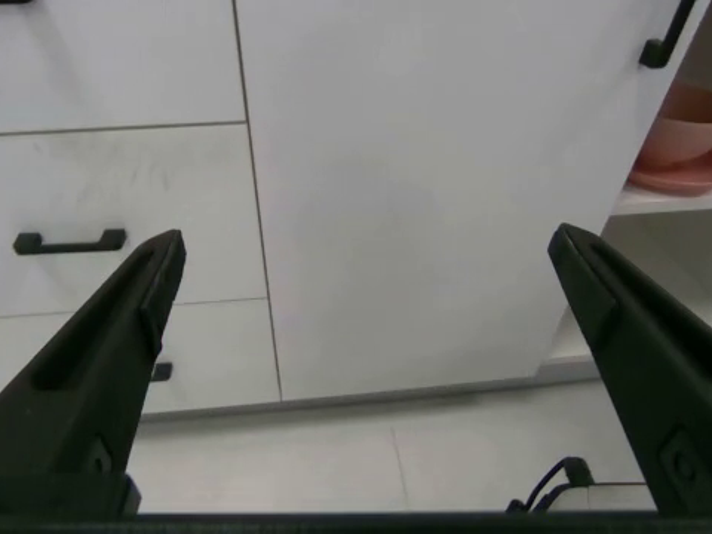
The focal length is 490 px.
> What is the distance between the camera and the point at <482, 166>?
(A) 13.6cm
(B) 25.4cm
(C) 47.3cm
(C)
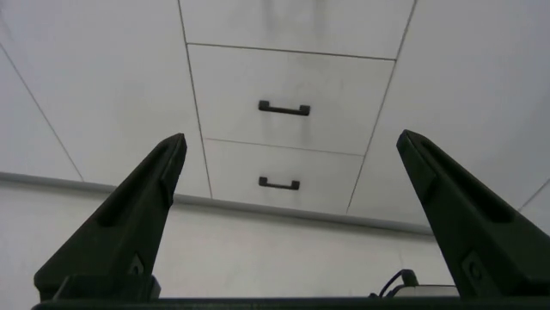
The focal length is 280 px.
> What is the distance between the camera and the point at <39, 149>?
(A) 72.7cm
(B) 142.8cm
(A)
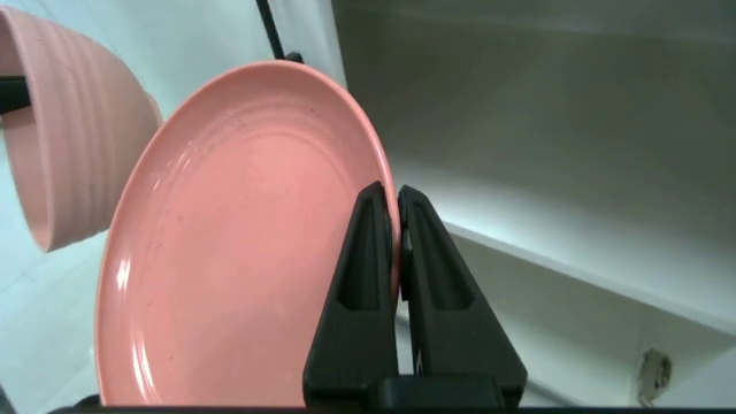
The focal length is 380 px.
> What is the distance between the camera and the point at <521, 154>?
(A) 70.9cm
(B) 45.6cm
(B)
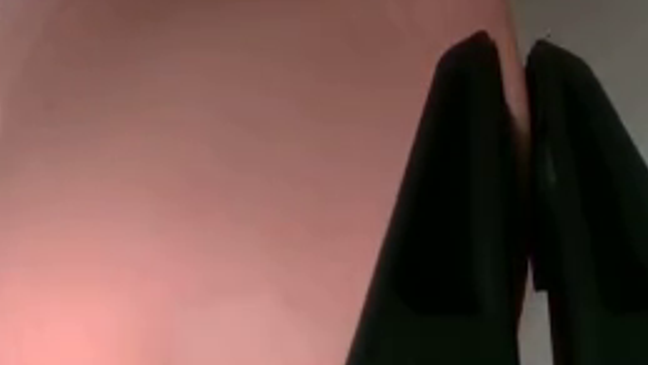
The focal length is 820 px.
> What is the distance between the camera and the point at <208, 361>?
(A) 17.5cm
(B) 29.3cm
(A)
